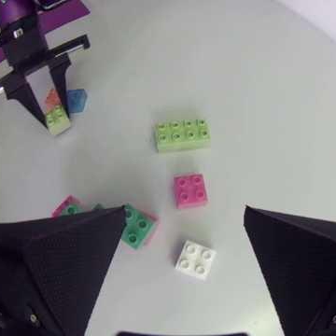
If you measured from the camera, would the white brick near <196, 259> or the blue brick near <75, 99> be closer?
the white brick
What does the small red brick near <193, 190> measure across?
3.3 cm
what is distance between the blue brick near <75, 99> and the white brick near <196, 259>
26.3 cm
